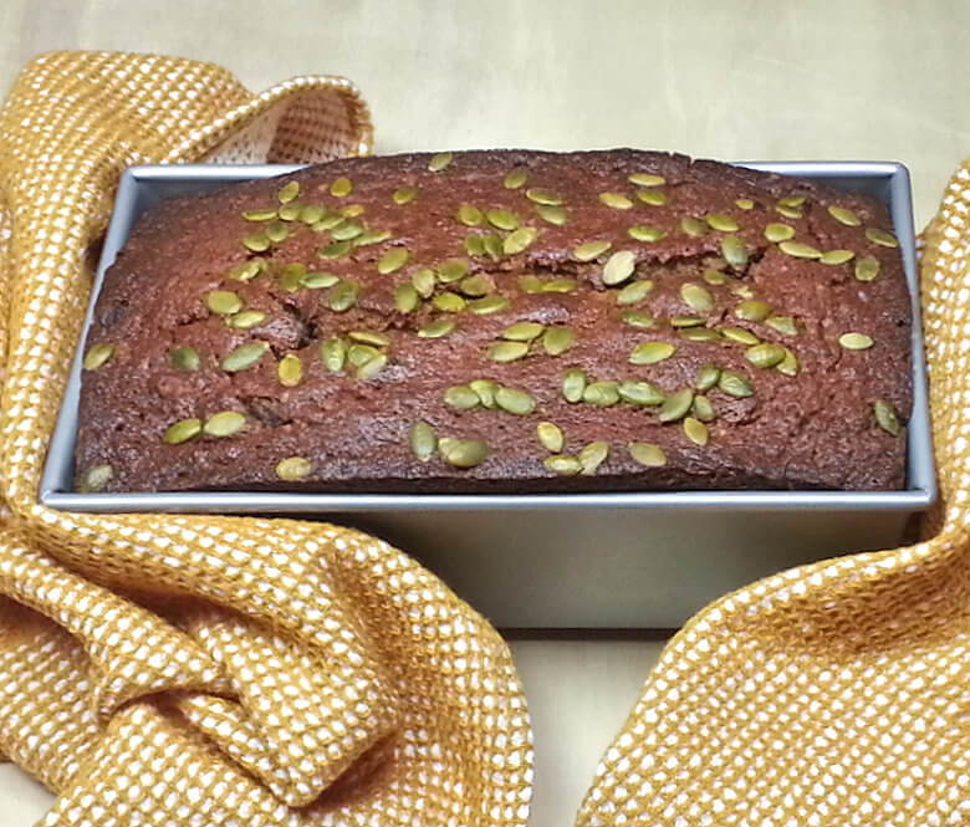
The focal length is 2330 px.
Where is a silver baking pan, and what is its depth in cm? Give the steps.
Position in the image: (568, 529)
Edge pixels: (59, 435), (923, 510)
Apparent size = √((923 - 59)² + (510 - 435)²) = 867 px
Actual size ≈ 22.9 cm
Distance = focal length × actual size / apparent size = 2330 × 22.9 / 867 = 61.5 cm
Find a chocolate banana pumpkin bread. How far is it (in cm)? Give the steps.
Position in the image: (505, 330)
Edge pixels: (88, 342), (909, 323)
Apparent size = √((909 - 88)² + (342 - 323)²) = 821 px
Actual size ≈ 22.2 cm
Distance = focal length × actual size / apparent size = 2330 × 22.2 / 821 = 63.0 cm
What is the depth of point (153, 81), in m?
0.732
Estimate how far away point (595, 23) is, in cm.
82.7
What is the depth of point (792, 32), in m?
0.821
